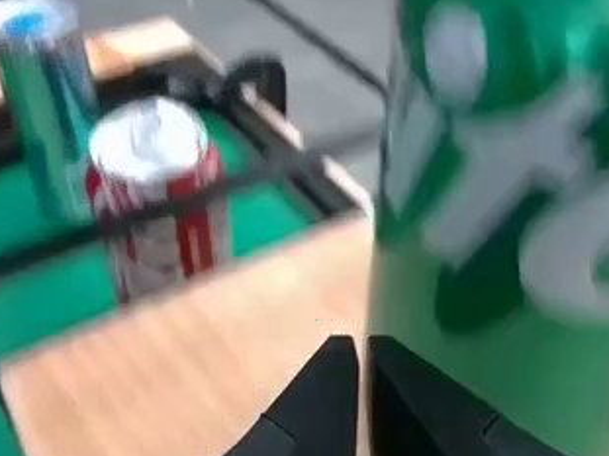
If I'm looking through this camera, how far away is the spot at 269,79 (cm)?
Roughly 55.5 cm
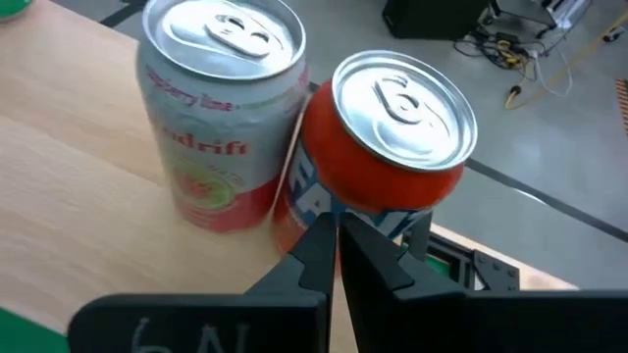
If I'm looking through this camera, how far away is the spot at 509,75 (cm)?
Roughly 218.9 cm
